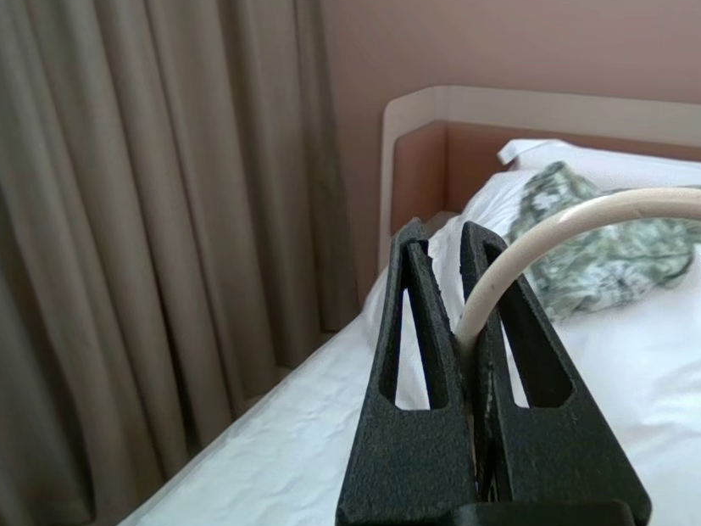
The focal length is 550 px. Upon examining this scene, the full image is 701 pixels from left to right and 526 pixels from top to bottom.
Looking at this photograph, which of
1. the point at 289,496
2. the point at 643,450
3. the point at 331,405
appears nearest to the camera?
the point at 643,450

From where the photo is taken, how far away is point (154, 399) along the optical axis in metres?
1.71

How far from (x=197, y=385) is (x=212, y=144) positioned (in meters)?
0.76

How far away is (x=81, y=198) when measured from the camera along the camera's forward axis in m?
1.52

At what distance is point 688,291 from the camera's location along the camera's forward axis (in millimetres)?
879

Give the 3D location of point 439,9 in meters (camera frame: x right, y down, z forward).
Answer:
(0.283, -0.803, 1.704)

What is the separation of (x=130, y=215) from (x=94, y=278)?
7.56 inches

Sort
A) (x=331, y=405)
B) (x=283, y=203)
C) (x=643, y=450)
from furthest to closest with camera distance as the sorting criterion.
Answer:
(x=283, y=203)
(x=331, y=405)
(x=643, y=450)

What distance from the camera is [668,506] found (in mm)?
791

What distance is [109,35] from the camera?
142.1 cm

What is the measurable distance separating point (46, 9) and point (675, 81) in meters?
1.58

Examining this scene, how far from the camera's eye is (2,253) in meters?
1.49

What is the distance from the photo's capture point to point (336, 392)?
124.3 cm

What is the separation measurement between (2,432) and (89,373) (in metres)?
0.28

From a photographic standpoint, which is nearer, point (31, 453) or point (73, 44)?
point (73, 44)

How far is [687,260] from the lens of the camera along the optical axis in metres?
0.87

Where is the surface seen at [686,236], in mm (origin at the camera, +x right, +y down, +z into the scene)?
(603, -48, 921)

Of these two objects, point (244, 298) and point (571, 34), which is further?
point (244, 298)

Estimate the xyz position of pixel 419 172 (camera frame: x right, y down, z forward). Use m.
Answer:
(0.202, -0.263, 1.580)

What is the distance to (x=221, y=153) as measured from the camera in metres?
1.79

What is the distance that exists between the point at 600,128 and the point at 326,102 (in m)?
0.97

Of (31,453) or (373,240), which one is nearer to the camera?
(31,453)

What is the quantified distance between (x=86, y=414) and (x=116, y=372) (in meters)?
0.13
